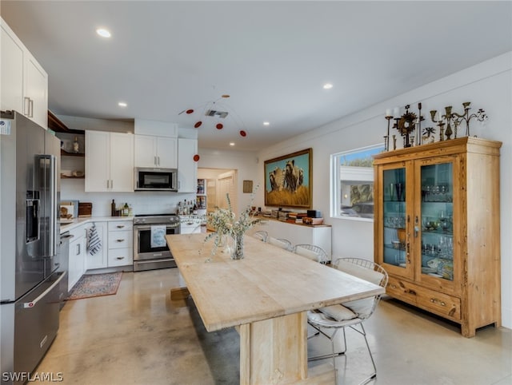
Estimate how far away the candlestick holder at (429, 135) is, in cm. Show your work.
Endpoints: (428, 126), (428, 142)
Actual span ≈ 19.5 cm
Apparent span = 142 − 126 = 16 px
Focal length ≈ 260 px
Depth = focal length × actual span / apparent span = 260 × 19.5 / 16 = 316.9 cm
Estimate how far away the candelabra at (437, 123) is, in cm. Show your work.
Endpoints: (431, 110), (443, 140)
Actual span ≈ 37.0 cm
Apparent span = √((443 − 431)² + (140 − 110)²) = 32 px
Depth = focal length × actual span / apparent span = 260 × 37.0 / 32 = 300.6 cm
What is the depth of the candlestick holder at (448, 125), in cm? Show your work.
Endpoints: (447, 106), (448, 139)
Actual span ≈ 36.8 cm
Apparent span = √((448 − 447)² + (139 − 106)²) = 33 px
Depth = focal length × actual span / apparent span = 260 × 36.8 / 33 = 289.9 cm
